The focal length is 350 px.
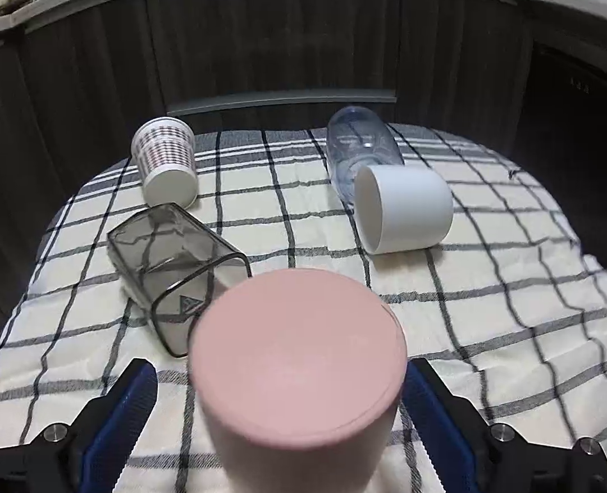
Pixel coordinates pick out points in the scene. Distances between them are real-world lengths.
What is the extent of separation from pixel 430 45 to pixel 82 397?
974 millimetres

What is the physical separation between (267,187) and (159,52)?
1.999 feet

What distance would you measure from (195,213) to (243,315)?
25.1 centimetres

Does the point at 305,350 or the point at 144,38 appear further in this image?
the point at 144,38

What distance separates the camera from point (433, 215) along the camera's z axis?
0.242m

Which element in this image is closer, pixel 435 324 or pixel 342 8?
pixel 435 324

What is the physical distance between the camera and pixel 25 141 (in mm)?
666

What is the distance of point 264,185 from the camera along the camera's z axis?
14.11 inches

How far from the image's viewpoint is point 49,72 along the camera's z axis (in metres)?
0.638

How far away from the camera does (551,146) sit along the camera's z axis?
0.744m

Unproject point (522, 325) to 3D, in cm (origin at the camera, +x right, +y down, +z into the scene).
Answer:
(16.4, 5.5, 21.4)

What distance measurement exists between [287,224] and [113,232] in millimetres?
150

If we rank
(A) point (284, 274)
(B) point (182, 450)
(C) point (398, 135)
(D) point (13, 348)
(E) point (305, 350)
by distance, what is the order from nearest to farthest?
(E) point (305, 350), (A) point (284, 274), (B) point (182, 450), (D) point (13, 348), (C) point (398, 135)

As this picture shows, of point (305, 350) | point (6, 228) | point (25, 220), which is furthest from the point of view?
point (25, 220)

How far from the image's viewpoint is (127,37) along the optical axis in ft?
2.107

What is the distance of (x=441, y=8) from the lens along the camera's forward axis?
0.676 m

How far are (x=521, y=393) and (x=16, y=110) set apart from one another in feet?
3.527

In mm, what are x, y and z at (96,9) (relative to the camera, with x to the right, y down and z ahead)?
(-476, -583, 570)

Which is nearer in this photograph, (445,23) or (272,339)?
(272,339)

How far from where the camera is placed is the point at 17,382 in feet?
0.556

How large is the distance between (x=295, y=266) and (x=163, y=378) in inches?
5.03

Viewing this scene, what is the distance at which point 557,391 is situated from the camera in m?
0.171

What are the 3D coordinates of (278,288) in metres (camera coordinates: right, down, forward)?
(-0.007, 0.012, 0.100)
